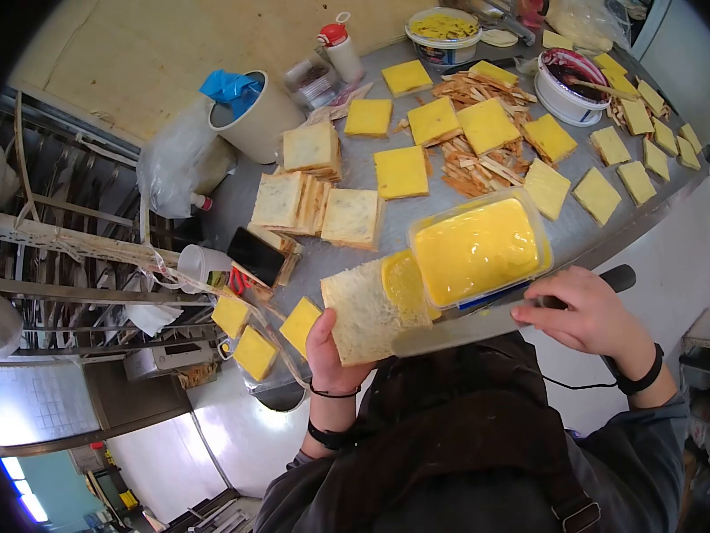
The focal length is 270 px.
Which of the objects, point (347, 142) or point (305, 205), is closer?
point (305, 205)

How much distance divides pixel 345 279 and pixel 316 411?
0.601 feet

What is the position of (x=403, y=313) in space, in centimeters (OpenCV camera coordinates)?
(5.0, 4.9, 28.1)

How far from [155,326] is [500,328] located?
84.0 cm

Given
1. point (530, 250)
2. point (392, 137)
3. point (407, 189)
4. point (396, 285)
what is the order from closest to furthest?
point (396, 285) < point (530, 250) < point (407, 189) < point (392, 137)

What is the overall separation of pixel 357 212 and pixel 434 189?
7.22 inches

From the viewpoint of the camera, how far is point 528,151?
49.8 cm

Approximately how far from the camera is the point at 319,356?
0.974 ft

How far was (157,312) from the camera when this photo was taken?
62.3 centimetres

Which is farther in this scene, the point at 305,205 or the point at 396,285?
the point at 305,205

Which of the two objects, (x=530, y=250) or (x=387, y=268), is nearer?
(x=387, y=268)

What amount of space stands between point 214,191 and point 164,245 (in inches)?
8.99

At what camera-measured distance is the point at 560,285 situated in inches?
7.97

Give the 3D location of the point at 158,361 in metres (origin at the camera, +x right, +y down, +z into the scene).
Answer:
(-1.026, 0.473, 1.077)

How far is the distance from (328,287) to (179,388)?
6.644 ft

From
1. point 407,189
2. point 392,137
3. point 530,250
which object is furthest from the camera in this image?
point 392,137

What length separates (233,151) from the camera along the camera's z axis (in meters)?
0.713

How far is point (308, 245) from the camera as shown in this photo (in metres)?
0.637

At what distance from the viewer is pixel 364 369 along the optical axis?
316mm

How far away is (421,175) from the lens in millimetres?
541

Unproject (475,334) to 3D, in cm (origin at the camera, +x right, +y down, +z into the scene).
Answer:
(12.2, 6.9, 25.3)

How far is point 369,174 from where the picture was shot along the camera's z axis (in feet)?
2.035

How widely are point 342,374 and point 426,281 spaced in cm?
26.4
